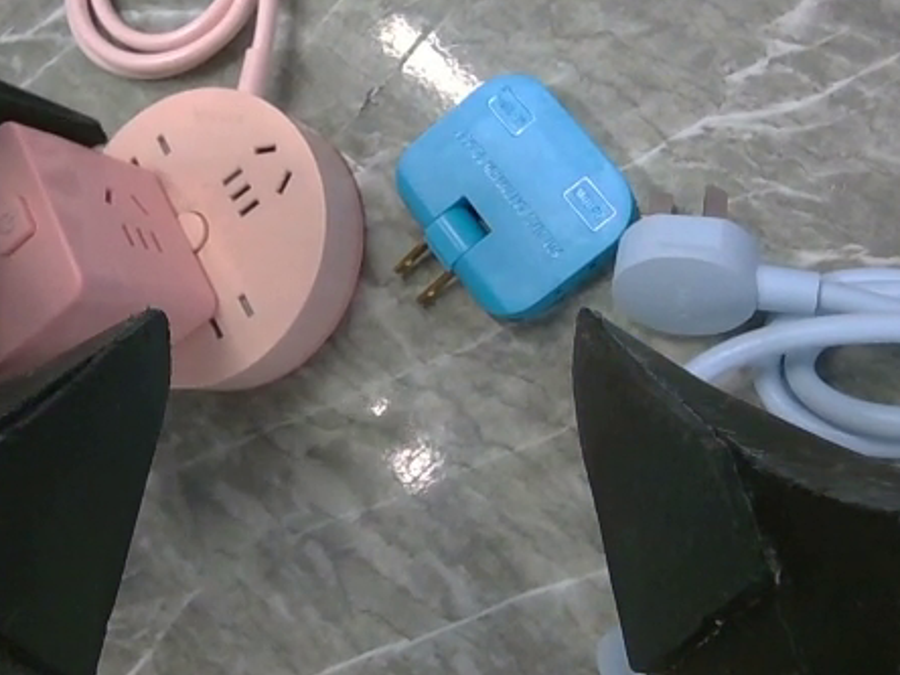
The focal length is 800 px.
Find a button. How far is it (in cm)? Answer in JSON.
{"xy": [11, 217], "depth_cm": 21.0}
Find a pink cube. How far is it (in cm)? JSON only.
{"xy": [43, 242], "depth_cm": 20.4}
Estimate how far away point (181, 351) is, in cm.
25.2
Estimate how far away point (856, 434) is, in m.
0.191
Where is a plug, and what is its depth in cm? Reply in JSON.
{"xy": [521, 205], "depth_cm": 23.5}
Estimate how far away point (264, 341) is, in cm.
24.2
